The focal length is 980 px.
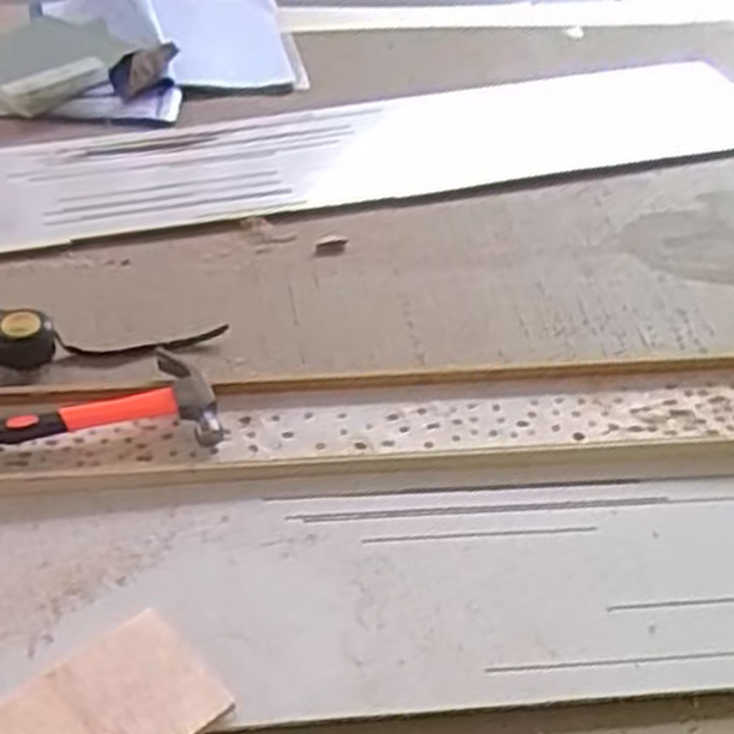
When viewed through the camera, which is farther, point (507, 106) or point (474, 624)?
point (507, 106)

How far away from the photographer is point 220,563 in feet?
2.325

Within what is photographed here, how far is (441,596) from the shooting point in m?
0.700

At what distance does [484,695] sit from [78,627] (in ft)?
0.940

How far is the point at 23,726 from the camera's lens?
1.936 ft

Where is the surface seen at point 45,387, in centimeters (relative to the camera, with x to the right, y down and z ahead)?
(-27.6, 1.9, 83.1)

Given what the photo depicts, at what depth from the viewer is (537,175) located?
115.9 centimetres

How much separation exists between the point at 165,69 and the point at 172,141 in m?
0.128

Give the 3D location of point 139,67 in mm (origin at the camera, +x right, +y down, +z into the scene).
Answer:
(-277, -353, 1233)

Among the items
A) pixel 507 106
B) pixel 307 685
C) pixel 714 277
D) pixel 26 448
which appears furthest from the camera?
pixel 507 106

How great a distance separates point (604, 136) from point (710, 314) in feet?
1.028

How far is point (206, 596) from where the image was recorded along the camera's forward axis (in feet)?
2.234

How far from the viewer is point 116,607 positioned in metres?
0.670

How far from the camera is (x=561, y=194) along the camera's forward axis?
1144 mm

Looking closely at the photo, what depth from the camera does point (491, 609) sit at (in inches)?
27.31

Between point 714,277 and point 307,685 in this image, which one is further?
point 714,277

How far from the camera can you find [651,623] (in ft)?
2.296

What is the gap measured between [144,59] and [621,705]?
0.942 m

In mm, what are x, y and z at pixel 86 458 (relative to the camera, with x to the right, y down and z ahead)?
(-229, 75, 783)

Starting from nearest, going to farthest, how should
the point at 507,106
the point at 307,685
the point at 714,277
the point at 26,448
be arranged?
the point at 307,685 < the point at 26,448 < the point at 714,277 < the point at 507,106

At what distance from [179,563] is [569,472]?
0.323m

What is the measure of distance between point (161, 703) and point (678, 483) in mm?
447
